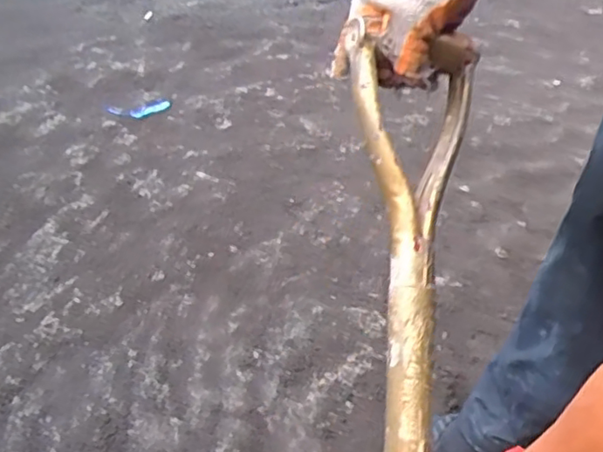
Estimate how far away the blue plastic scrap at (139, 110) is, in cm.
141.1
